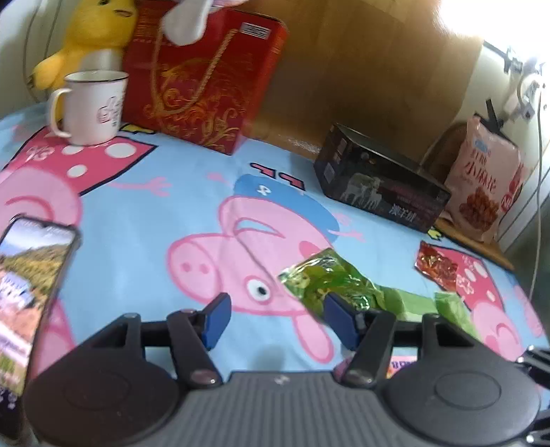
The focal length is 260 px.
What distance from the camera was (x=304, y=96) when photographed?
1.375 feet

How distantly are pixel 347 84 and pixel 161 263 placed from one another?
408 millimetres

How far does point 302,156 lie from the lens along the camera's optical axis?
0.448 meters

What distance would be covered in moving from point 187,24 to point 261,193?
0.738ft

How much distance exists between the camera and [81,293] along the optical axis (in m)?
0.131

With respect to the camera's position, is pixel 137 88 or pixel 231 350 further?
pixel 137 88

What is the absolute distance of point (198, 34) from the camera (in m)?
0.236

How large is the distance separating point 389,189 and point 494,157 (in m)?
0.318

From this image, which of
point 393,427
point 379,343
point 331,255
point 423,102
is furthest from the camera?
point 423,102

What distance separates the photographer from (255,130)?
443mm

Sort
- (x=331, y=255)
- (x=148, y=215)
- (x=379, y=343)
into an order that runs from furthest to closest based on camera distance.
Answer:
(x=331, y=255) > (x=148, y=215) > (x=379, y=343)

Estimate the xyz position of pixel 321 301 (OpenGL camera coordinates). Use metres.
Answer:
(0.036, -0.060, -0.196)

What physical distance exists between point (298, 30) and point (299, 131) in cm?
18.9

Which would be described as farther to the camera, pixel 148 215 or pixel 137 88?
pixel 137 88

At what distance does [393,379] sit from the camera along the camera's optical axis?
53 millimetres

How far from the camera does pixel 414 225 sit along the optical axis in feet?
1.238

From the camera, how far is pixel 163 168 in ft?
0.881

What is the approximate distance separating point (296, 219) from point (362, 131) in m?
0.284

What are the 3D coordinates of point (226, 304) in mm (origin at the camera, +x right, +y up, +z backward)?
(-25, -40, -126)

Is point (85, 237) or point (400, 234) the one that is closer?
point (85, 237)

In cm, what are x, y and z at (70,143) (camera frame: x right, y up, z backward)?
(-25.7, 10.3, -24.4)

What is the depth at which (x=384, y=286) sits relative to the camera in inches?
9.56

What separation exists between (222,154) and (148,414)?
13.26 inches
